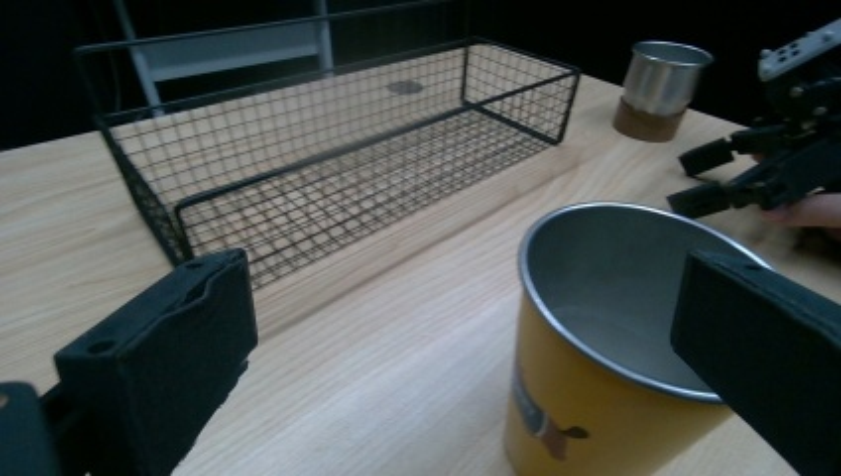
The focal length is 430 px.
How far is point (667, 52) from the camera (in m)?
0.473
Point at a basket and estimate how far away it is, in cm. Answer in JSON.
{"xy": [358, 143], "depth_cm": 26.9}
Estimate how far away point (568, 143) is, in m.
0.456
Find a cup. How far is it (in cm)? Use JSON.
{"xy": [667, 66], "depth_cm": 41.9}
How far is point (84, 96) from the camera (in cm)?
135.3
